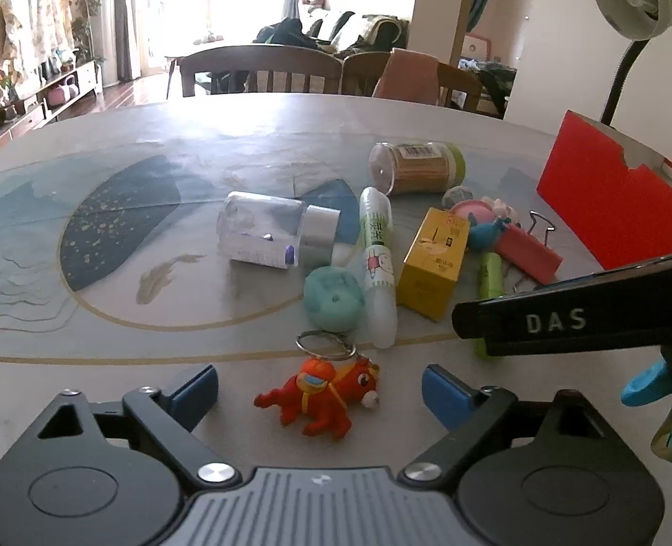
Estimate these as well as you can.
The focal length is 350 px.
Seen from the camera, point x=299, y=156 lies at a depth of 329 millimetres.
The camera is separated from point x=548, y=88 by 830 millimetres.
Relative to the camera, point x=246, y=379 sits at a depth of 155 millimetres.
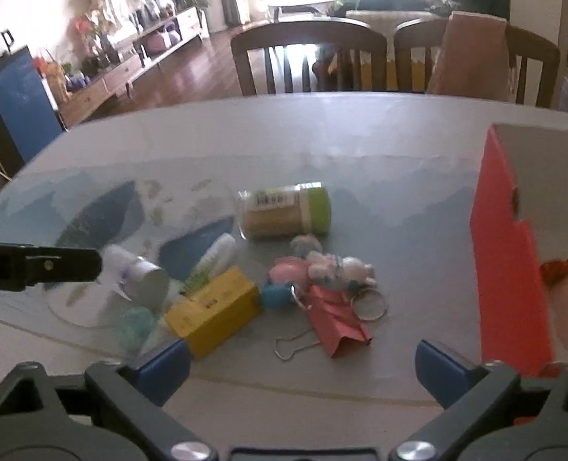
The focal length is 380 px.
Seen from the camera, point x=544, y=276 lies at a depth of 249 millimetres.
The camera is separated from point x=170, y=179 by 464 millimetres.
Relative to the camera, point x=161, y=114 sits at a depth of 635 millimetres.
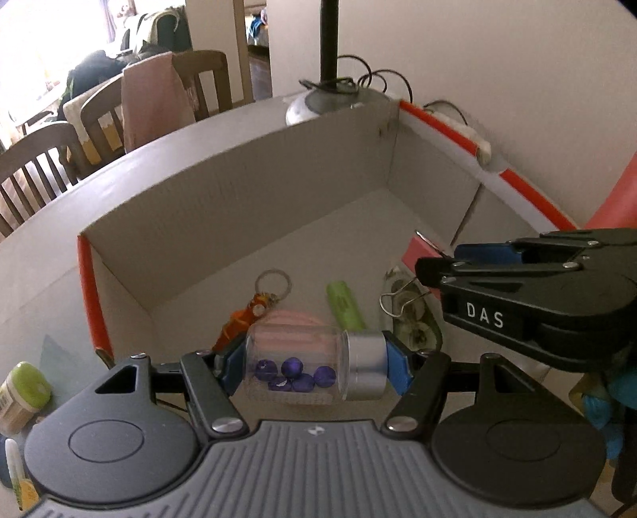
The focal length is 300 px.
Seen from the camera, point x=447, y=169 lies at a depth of 220 millimetres.
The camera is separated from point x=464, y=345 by 209 millimetres.
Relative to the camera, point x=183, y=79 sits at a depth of 659 millimetres.
